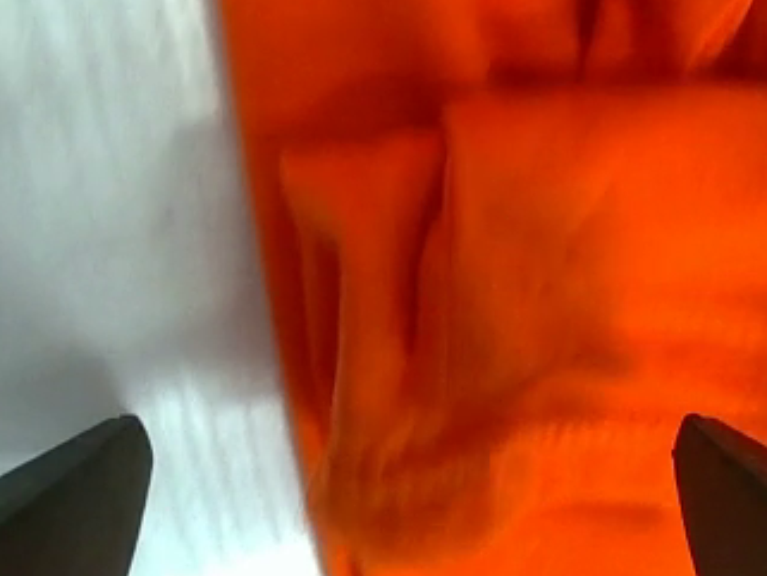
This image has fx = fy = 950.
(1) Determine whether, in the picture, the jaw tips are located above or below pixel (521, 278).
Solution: Below
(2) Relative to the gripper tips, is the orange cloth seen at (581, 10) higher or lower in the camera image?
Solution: Higher
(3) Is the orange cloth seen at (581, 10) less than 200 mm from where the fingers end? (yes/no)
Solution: Yes
